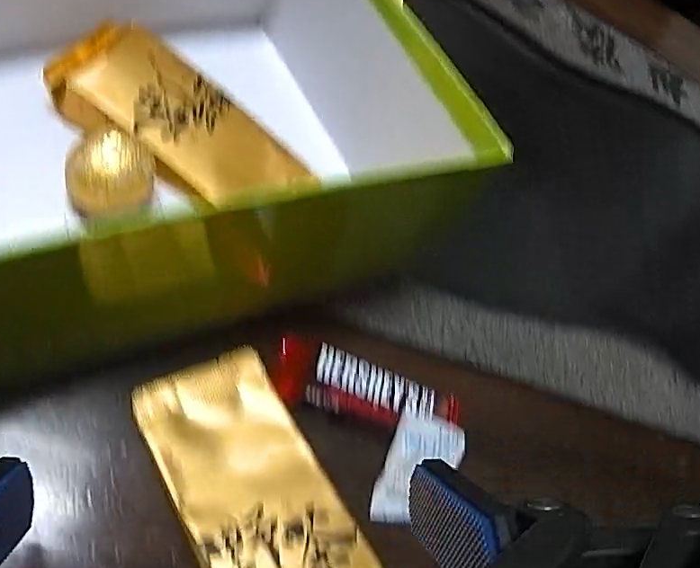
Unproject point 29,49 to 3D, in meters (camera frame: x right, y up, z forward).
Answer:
(-0.162, 0.125, 0.306)

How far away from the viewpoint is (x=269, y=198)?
0.660ft

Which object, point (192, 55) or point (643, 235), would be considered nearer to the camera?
point (192, 55)

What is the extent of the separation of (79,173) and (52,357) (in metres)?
0.080

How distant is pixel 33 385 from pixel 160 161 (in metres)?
0.114

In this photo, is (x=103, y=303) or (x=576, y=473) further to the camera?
(x=576, y=473)

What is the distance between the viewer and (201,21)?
355mm

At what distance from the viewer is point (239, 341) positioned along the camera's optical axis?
0.916 feet

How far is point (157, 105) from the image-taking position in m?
0.290

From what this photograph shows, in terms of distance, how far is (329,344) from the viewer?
0.299 metres

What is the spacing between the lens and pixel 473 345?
0.332 metres

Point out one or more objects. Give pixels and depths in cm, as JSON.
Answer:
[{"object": "green box", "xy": [120, 293], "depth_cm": 20.6}, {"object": "gold ball", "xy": [111, 175], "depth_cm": 25.8}, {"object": "gold foil packet", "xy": [273, 509], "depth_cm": 23.2}, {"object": "dark table", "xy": [48, 428], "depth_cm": 22.8}]

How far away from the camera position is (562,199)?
422 mm

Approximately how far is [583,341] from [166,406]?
0.780ft

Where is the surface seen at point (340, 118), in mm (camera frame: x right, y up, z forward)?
(-3, 86, 343)

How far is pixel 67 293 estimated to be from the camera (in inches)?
7.44

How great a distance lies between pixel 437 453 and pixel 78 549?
0.149 metres

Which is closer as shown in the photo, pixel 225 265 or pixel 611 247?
pixel 225 265
